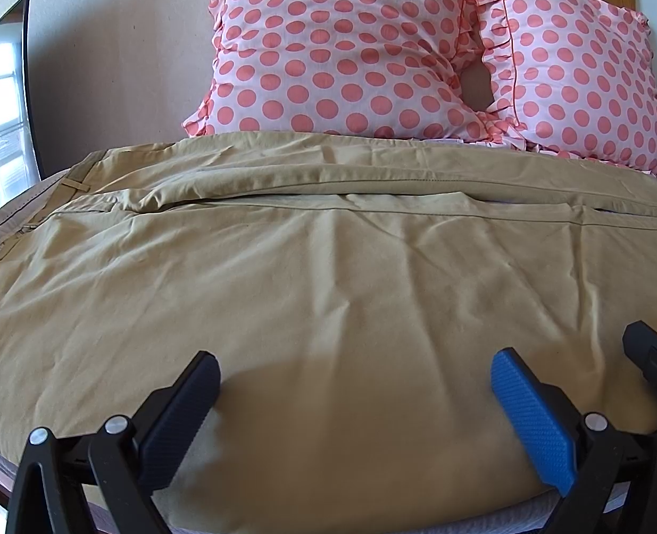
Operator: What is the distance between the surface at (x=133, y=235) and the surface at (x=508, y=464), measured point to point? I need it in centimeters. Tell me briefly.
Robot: The real-world distance between the surface at (x=133, y=235) and the surface at (x=508, y=464) is approximately 24.5 centimeters.
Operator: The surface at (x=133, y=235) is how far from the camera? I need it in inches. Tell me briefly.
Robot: From where the picture was taken, the surface at (x=133, y=235) is about 7.9 inches away.
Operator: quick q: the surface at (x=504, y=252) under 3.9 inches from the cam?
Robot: Nope
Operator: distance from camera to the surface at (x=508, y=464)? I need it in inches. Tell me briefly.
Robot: The camera is separated from the surface at (x=508, y=464) by 3.0 inches.
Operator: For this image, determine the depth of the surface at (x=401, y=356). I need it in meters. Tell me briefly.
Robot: The camera sees the surface at (x=401, y=356) at a depth of 0.120 meters.
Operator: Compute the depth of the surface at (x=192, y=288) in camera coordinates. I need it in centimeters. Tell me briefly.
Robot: Seen from the camera, the surface at (x=192, y=288) lies at a depth of 16.4 centimeters.
